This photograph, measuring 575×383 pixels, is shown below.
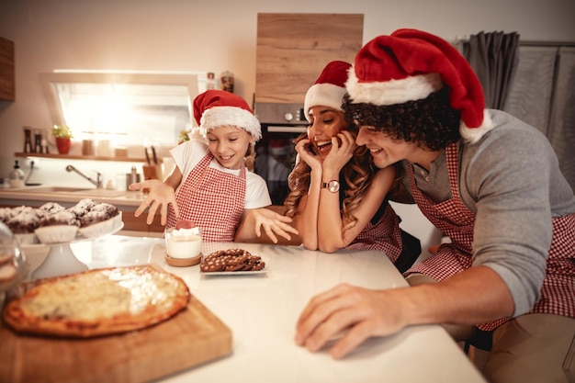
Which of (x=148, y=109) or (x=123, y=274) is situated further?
(x=148, y=109)

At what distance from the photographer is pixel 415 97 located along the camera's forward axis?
0.95 meters

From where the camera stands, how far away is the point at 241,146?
5.41 feet

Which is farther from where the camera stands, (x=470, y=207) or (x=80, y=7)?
(x=80, y=7)

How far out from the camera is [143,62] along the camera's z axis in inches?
130

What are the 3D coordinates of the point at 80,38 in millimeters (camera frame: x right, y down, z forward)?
(-2124, -1573, 3373)

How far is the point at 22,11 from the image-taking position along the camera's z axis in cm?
340

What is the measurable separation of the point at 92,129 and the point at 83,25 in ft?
3.41

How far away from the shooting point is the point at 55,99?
11.4 ft

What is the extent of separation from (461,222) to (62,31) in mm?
4093

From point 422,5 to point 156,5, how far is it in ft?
8.28

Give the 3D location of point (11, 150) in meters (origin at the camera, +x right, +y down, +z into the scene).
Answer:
(-2.99, -0.45, 3.56)

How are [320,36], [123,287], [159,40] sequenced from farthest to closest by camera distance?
[159,40] → [320,36] → [123,287]

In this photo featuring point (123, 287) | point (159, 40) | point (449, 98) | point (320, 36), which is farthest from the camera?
point (159, 40)

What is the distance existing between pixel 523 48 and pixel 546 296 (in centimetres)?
292

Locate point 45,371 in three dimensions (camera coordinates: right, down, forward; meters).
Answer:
(-0.34, 0.26, 0.47)

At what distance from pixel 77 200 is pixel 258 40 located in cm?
201

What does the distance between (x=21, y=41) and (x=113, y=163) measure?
5.20 feet

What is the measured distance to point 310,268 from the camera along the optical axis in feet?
3.36

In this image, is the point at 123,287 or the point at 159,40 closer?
the point at 123,287

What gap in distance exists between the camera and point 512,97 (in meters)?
3.05

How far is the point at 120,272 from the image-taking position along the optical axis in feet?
2.61

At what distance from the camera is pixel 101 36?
3.33 metres
